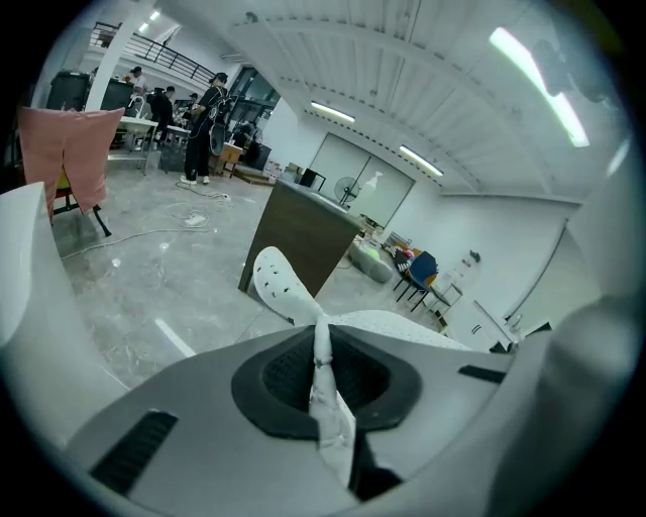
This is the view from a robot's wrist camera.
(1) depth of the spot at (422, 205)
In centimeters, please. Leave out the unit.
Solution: 445.6
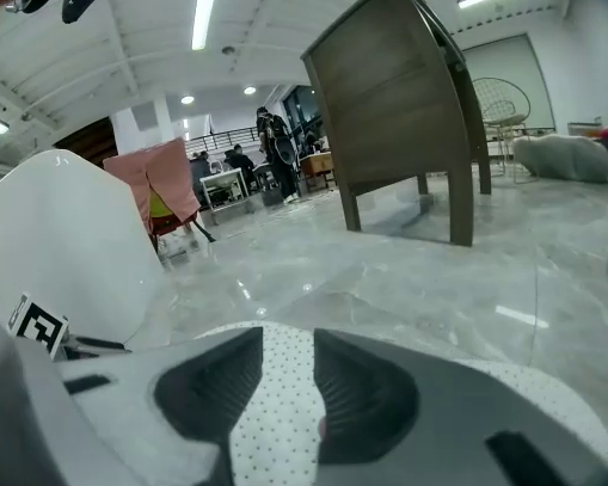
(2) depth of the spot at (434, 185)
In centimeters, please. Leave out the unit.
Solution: 126.1
